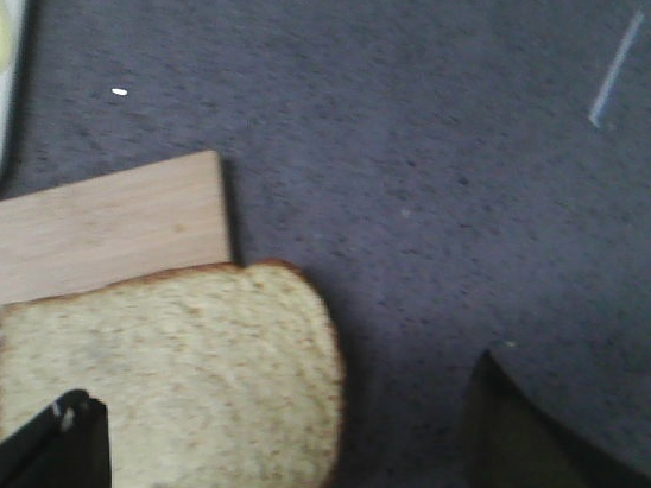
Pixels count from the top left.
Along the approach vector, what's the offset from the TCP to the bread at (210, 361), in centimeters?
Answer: I'd say 11.2 centimeters.
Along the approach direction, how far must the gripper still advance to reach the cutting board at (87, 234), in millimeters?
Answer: 180 millimeters ahead.
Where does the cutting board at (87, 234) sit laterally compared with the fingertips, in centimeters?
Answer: Looks like 9.5 centimeters to the left.
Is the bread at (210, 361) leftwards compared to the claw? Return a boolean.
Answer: true
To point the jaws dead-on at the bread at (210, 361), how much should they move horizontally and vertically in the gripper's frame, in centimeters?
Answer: Go 2.8 centimeters to the left and 4.9 centimeters down.
